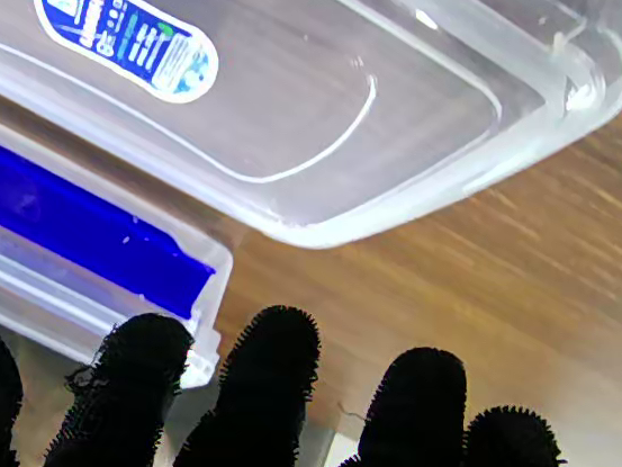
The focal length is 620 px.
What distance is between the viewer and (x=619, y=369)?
0.294 metres

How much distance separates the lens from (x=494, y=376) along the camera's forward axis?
35.4 cm

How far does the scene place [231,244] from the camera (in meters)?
0.304

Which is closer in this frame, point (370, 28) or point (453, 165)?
point (370, 28)

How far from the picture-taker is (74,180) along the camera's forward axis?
0.261m

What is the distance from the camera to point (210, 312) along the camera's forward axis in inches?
11.74

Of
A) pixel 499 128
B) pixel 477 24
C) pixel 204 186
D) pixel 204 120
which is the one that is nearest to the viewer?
pixel 477 24

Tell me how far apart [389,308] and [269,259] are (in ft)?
0.203

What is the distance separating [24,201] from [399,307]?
7.11 inches

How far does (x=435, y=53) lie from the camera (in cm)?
15.7

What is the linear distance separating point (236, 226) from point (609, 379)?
6.86 inches

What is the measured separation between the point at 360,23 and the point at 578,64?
0.150 ft

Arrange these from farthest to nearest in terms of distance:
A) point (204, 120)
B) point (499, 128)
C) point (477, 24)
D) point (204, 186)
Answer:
1. point (204, 186)
2. point (204, 120)
3. point (499, 128)
4. point (477, 24)

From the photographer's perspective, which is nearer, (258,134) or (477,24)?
(477,24)

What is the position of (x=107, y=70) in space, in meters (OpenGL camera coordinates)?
(-0.065, 0.053, -0.191)

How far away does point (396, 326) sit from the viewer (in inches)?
13.08

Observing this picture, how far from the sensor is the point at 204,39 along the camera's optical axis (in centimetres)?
16.9

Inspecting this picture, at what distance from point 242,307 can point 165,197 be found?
0.427 feet

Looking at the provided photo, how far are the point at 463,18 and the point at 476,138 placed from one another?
0.040 metres

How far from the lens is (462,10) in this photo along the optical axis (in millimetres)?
144

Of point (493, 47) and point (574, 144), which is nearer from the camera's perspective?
point (493, 47)

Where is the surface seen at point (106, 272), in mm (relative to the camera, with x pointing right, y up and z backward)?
(-89, -17, -257)

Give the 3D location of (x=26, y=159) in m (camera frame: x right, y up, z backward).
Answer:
(-0.124, 0.033, -0.252)
